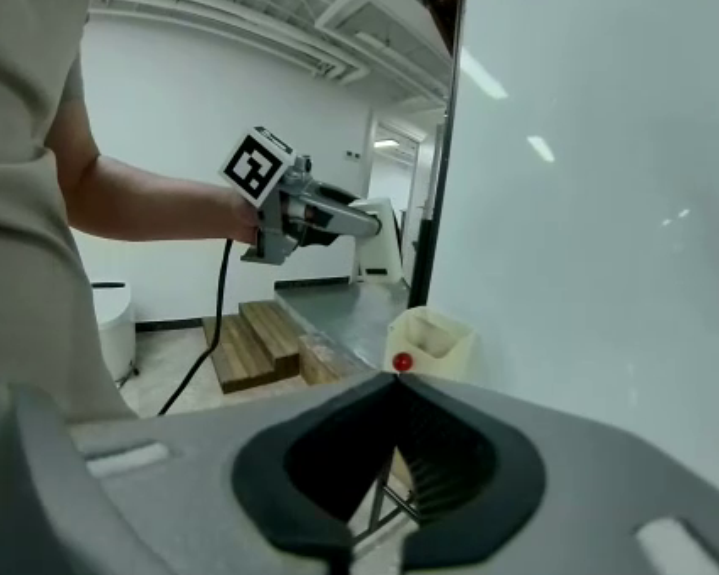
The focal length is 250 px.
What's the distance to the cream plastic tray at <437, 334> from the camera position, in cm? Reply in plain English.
From the lens, the cream plastic tray at <437, 334> is about 40.8 centimetres away.
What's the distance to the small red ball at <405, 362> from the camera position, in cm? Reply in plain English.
From the lens, the small red ball at <405, 362> is about 38.6 centimetres away.
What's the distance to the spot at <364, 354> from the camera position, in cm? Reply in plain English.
From the lens, the spot at <364, 354> is about 163.3 centimetres away.
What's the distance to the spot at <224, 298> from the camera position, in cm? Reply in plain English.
From the lens, the spot at <224, 298> is about 230.2 centimetres away.
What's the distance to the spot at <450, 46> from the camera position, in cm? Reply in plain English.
From the lens, the spot at <450, 46> is about 126.5 centimetres away.
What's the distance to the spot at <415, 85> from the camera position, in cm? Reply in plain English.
From the lens, the spot at <415, 85> is about 215.0 centimetres away.
